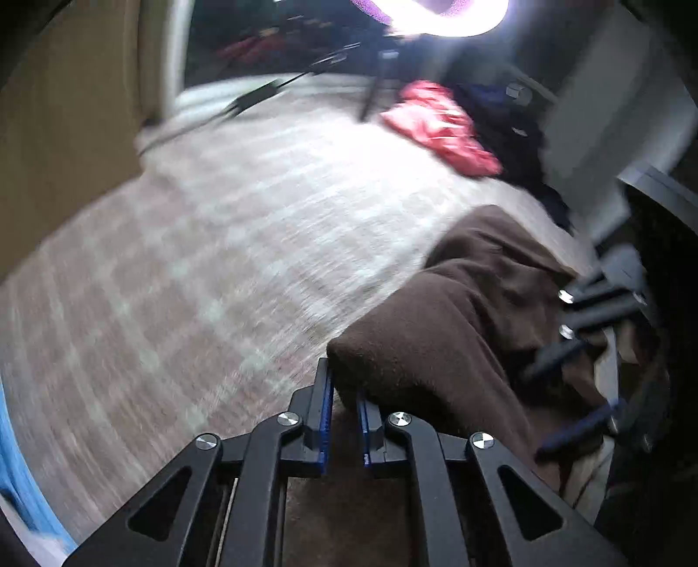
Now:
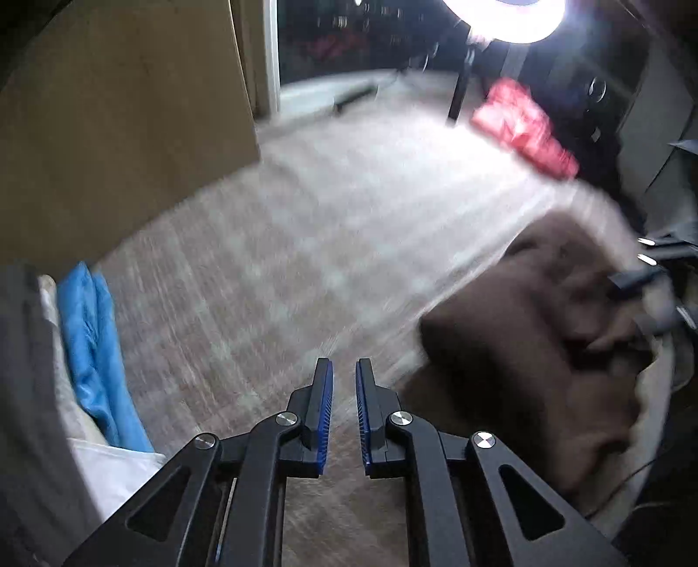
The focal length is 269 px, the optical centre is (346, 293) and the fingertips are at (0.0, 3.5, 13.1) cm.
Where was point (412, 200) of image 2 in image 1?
[309, 208]
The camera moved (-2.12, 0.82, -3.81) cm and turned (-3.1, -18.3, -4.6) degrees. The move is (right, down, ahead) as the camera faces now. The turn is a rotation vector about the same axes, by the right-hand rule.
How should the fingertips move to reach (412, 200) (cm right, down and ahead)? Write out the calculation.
Match in image 1: (309, 208)
Lens distortion: too large to triangulate
Depth by eye ≈ 25.2 cm
Right of the camera ≈ 6.6 cm
Down from the camera ≈ -9.3 cm
From the fingertips = (right, down, depth) − fingertips = (6.6, -9.3, 25.2) − (0.0, 3.5, 13.1) = (6.6, -12.8, 12.1) cm
Between the fingers? no
